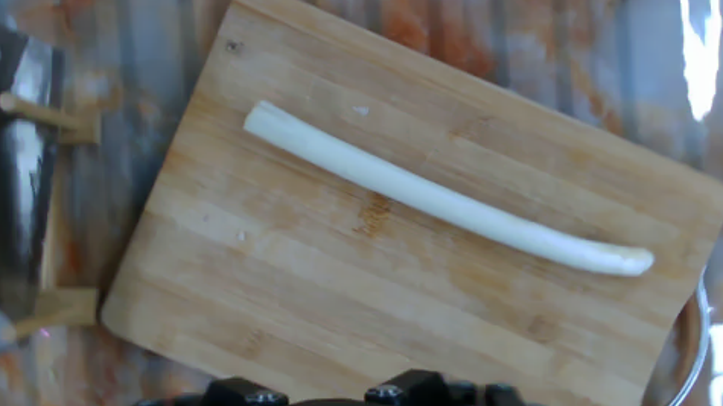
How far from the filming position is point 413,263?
43.4 cm

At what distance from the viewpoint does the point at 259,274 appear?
43.0 cm

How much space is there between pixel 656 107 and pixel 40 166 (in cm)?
39.1

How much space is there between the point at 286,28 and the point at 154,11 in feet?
0.293

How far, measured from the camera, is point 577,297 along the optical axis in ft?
1.439

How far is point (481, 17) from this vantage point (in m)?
0.452

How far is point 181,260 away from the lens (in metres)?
0.428

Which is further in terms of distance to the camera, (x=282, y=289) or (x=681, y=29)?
(x=681, y=29)

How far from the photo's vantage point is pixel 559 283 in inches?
17.25

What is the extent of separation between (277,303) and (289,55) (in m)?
0.156

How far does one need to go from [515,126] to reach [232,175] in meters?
0.180

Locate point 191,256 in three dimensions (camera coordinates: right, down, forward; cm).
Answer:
(-10.7, 3.4, 42.8)

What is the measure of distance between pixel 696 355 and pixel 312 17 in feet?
1.085

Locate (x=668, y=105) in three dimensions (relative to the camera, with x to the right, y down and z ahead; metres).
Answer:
(0.200, -0.064, 0.459)

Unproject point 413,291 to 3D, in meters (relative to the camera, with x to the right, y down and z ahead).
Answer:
(0.033, 0.056, 0.434)

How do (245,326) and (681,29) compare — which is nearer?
(245,326)

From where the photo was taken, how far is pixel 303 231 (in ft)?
1.413

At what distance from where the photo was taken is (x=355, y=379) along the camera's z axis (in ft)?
1.425

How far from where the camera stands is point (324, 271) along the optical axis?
432 mm

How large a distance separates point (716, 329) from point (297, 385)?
0.905 ft
